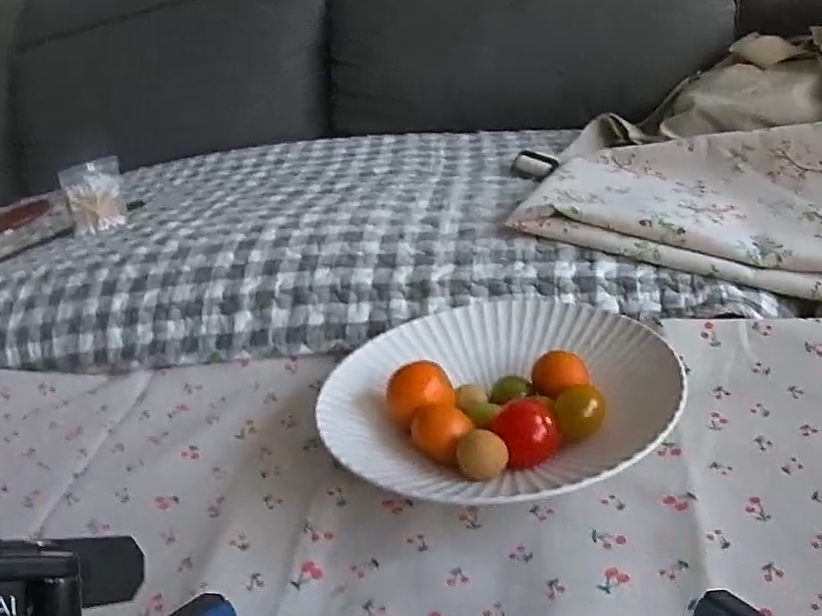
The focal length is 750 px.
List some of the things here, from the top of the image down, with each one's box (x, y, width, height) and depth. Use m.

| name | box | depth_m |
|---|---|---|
| clear plastic bag | [58, 157, 69, 76] | 0.734 |
| white plate | [317, 297, 369, 208] | 0.446 |
| orange fruit | [530, 351, 61, 47] | 0.444 |
| orange fruit | [386, 361, 68, 67] | 0.431 |
| red tomato | [491, 397, 70, 73] | 0.404 |
| orange fruit | [410, 400, 65, 65] | 0.408 |
| beige round fruit | [455, 429, 53, 52] | 0.390 |

